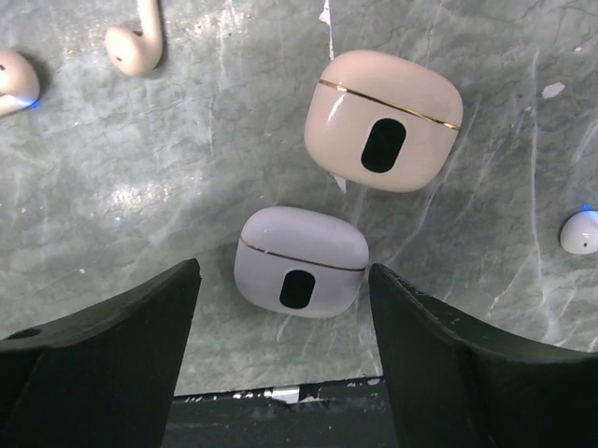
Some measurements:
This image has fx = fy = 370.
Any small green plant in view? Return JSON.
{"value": false}

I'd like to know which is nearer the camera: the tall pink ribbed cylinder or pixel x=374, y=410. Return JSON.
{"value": null}

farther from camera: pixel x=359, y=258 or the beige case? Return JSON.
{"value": "pixel x=359, y=258"}

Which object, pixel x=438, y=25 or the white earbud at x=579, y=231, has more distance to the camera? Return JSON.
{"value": "white earbud at x=579, y=231"}

